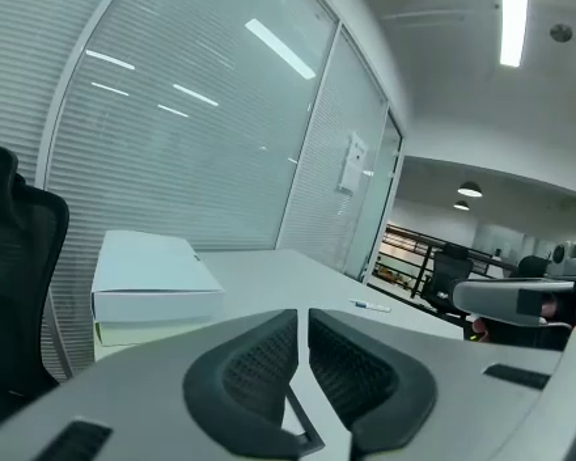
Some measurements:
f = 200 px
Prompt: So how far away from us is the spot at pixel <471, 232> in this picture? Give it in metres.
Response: Roughly 3.540 metres.

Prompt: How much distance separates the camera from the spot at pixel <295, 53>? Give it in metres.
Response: Roughly 0.865 metres.

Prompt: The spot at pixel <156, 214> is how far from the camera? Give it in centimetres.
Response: The depth is 71.6 centimetres.

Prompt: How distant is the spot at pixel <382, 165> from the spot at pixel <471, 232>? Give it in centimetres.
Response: About 342.1 centimetres, straight-line.

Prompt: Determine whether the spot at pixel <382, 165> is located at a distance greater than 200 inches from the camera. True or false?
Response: false

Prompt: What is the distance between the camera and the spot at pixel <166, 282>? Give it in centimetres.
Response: About 35.9 centimetres from the camera.

